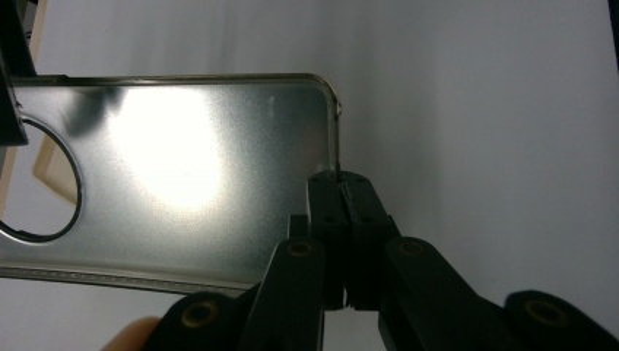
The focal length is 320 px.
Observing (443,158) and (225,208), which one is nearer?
(225,208)

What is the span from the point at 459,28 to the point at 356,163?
0.260 feet

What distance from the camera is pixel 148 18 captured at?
27.3cm

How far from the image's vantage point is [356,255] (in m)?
0.074

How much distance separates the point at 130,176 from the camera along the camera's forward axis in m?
0.108

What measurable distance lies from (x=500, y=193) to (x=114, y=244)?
0.152 metres

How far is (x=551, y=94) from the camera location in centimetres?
12.7

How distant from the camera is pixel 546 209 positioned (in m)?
0.120

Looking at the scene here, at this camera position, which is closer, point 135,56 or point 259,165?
point 259,165

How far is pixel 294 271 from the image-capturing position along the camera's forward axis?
2.43 inches

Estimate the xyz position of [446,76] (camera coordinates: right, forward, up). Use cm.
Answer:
(6.4, 14.7, 4.6)

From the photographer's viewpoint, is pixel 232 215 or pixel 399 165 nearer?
pixel 232 215

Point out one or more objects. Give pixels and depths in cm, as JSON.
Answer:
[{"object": "case", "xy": [183, 168], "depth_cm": 10.4}]

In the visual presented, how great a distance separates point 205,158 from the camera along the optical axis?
0.103 metres

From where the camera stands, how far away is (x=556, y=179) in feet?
0.396

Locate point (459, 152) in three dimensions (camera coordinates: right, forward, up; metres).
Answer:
(0.066, 0.139, 0.010)

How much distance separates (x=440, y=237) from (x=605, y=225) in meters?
0.055

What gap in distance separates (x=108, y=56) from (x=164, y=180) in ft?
0.851
